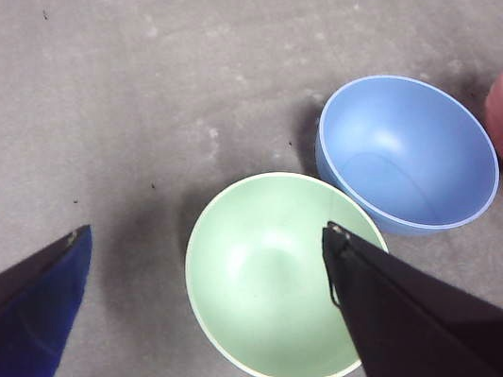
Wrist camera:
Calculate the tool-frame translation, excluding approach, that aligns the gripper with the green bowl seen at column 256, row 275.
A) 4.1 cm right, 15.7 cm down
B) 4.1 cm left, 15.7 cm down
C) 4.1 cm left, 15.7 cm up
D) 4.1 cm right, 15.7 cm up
A
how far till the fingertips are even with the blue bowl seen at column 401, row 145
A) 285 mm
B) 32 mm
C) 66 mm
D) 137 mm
A
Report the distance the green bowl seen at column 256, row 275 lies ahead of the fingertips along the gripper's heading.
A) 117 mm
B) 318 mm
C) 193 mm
C
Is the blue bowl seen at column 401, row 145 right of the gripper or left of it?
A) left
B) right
B
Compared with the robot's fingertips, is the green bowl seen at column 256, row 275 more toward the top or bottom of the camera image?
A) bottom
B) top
A
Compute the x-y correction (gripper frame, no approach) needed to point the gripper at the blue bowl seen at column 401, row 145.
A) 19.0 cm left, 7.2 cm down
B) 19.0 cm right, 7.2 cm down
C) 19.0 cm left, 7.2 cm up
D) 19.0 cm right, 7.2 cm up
B
